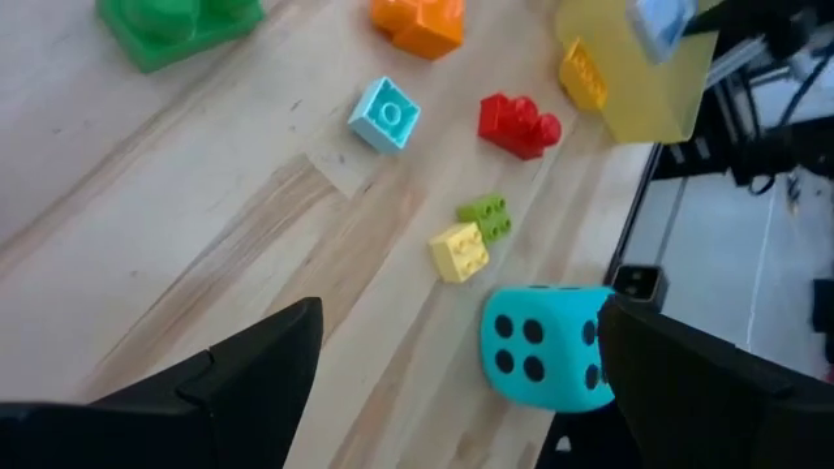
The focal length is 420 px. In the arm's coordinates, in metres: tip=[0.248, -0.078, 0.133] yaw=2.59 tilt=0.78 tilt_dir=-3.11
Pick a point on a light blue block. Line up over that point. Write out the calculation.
Light blue block: at (386, 112)
Going straight down, the gripper lands at: (263, 285)
Offset right in the image ≈ 0.068 m
Offset up in the image ≈ 0.104 m
Image right, in the arm's axes = (cos(yaw), sin(yaw)) = (cos(2.59), sin(2.59)) = (-0.852, 0.524)
Image up, in the arm's axes = (-sin(yaw), cos(yaw)) = (-0.524, -0.852)
Move = offset right × image right + offset up × image up = 0.068 × (-0.852, 0.524) + 0.104 × (-0.524, -0.852) = (-0.112, -0.053) m
Goal = tip + move = (0.248, -0.078) + (-0.112, -0.053) = (0.136, -0.131) m
Distance to move = √((-0.112)² + (-0.053)²) = 0.124 m
Lined up before the move (within 0.02 m)? 0.124 ≥ 0.02, so no
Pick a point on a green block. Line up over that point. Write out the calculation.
Green block: at (485, 213)
Going straight down, the gripper lands at: (263, 285)
Offset right in the image ≈ 0.149 m
Offset up in the image ≈ 0.047 m
Image right, in the arm's axes = (cos(yaw), sin(yaw)) = (cos(2.59), sin(2.59)) = (-0.852, 0.524)
Image up, in the arm's axes = (-sin(yaw), cos(yaw)) = (-0.524, -0.852)
Move = offset right × image right + offset up × image up = 0.149 × (-0.852, 0.524) + 0.047 × (-0.524, -0.852) = (-0.152, 0.038) m
Goal = tip + move = (0.248, -0.078) + (-0.152, 0.038) = (0.096, -0.040) m
Distance to move = √((-0.152)² + 0.038²) = 0.157 m
Lined up before the move (within 0.02 m)? 0.157 ≥ 0.02, so no
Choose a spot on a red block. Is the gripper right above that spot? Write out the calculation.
Red block: at (523, 130)
Going straight down, the gripper lands at: (263, 285)
Offset right in the image ≈ 0.186 m
Offset up in the image ≈ 0.112 m
Image right, in the arm's axes = (cos(yaw), sin(yaw)) = (cos(2.59), sin(2.59)) = (-0.852, 0.524)
Image up, in the arm's axes = (-sin(yaw), cos(yaw)) = (-0.524, -0.852)
Move = offset right × image right + offset up × image up = 0.186 × (-0.852, 0.524) + 0.112 × (-0.524, -0.852) = (-0.217, 0.002) m
Goal = tip + move = (0.248, -0.078) + (-0.217, 0.002) = (0.031, -0.076) m
Distance to move = √((-0.217)² + 0.002²) = 0.217 m
Lined up (within 0.02 m)? 0.217 ≥ 0.02, so no
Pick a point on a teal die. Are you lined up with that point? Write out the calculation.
Teal die: at (540, 347)
Going straight down, the gripper lands at: (263, 285)
Offset right in the image ≈ 0.162 m
Offset up in the image ≈ -0.044 m
Image right, in the arm's axes = (cos(yaw), sin(yaw)) = (cos(2.59), sin(2.59)) = (-0.852, 0.524)
Image up, in the arm's axes = (-sin(yaw), cos(yaw)) = (-0.524, -0.852)
Move = offset right × image right + offset up × image up = 0.162 × (-0.852, 0.524) + (-0.044) × (-0.524, -0.852) = (-0.115, 0.122) m
Goal = tip + move = (0.248, -0.078) + (-0.115, 0.122) = (0.133, 0.044) m
Distance to move = √((-0.115)² + 0.122²) = 0.168 m
Lined up (within 0.02 m)? 0.168 ≥ 0.02, so no
